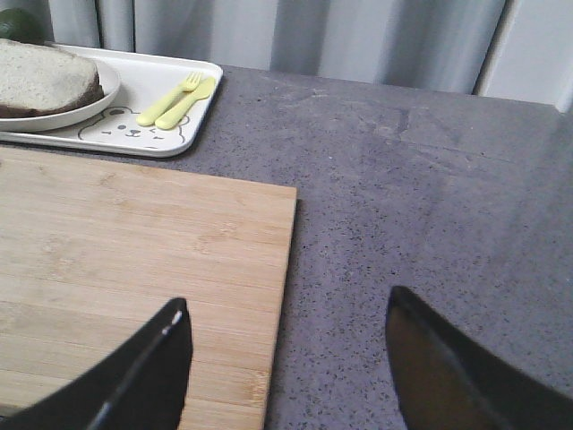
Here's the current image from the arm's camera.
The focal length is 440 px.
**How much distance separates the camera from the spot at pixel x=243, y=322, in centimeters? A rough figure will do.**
29

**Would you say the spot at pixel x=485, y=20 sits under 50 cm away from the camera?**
No

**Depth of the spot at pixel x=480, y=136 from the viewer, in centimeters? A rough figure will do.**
59

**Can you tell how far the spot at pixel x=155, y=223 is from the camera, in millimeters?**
364

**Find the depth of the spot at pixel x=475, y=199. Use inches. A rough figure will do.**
18

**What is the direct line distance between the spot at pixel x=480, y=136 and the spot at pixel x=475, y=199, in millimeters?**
159

